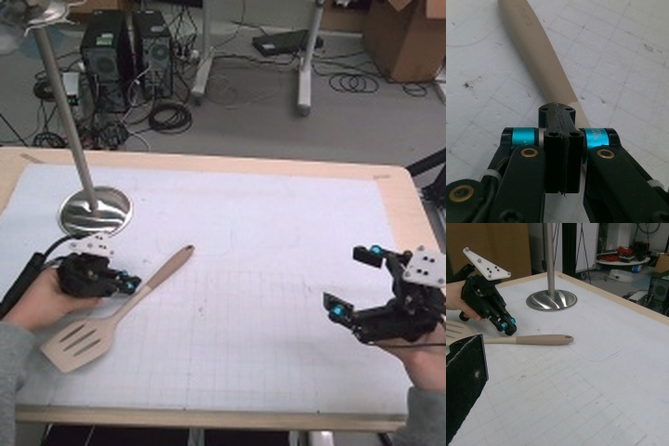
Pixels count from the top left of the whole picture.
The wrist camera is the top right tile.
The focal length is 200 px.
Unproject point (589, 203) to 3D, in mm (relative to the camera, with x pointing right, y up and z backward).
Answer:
(11, -32, -73)

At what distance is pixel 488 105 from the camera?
11.8 cm

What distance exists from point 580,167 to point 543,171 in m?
0.021

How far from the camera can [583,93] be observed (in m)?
0.138

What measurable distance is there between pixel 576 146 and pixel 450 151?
0.226 feet

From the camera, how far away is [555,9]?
0.175 m

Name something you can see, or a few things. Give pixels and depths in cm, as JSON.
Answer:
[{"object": "handle", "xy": [543, 60], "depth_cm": 11.4}]

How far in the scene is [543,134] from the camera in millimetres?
73

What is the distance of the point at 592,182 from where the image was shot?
0.068 meters

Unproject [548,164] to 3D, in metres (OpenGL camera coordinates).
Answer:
(-0.003, -0.020, -0.075)

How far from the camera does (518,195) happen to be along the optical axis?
50mm

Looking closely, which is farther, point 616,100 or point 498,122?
point 616,100

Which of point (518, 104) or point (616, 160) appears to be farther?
point (518, 104)

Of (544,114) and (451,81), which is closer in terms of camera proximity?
(544,114)

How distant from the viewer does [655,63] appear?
167mm

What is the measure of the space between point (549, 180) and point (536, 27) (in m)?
0.098

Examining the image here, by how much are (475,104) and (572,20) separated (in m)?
0.110

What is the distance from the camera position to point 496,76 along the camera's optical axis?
0.424 feet
